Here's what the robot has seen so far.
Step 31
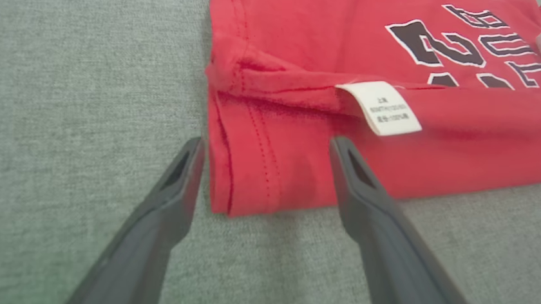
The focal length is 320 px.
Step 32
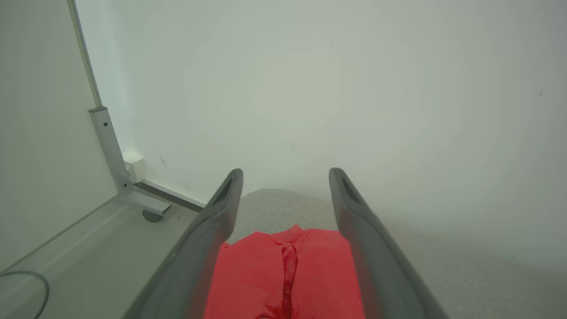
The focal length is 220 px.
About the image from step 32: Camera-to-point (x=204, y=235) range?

7.3 cm

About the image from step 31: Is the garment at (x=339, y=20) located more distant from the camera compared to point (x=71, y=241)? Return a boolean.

True

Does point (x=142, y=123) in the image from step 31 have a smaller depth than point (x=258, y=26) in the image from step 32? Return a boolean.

True

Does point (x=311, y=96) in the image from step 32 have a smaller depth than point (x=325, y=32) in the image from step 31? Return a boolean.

False

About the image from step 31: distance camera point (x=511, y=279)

15.2 cm

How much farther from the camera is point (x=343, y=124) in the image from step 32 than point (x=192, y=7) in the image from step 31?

28.8 cm

